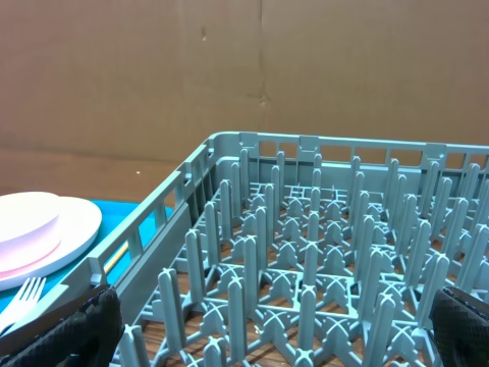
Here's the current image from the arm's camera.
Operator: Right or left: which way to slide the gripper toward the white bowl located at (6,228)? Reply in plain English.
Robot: Measured against the claw, the white bowl located at (6,228) lies left.
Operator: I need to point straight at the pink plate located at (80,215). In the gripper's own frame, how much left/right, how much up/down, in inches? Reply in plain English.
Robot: Aligning the claw with the pink plate located at (80,215) in gripper coordinates takes 10.0 in left and 5.7 in down.
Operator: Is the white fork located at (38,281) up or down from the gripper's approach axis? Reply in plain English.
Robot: In the gripper's frame, pointing straight at the white fork located at (38,281) requires the gripper to move down.
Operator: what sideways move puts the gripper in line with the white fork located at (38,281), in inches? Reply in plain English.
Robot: With respect to the gripper tips, the lateral displacement of the white fork located at (38,281) is 9.7 in left.
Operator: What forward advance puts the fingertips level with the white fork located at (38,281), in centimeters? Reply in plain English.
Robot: Moving straight along its axis, the tool tip reaches the level of the white fork located at (38,281) after 18.9 cm.
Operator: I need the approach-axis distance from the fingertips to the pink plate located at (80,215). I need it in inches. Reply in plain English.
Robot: In the pointing direction, the distance still to close between the jaws and the pink plate located at (80,215) is 11.6 in.
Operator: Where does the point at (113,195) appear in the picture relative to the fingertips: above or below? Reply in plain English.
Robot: The point at (113,195) appears above the fingertips in the picture.
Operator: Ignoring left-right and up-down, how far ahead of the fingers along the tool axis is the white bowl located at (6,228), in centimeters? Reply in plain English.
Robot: Looking down the gripper's axis, the fingertips are behind the white bowl located at (6,228) by 23.6 cm.
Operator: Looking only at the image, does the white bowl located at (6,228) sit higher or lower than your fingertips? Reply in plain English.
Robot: The white bowl located at (6,228) is higher in the image.
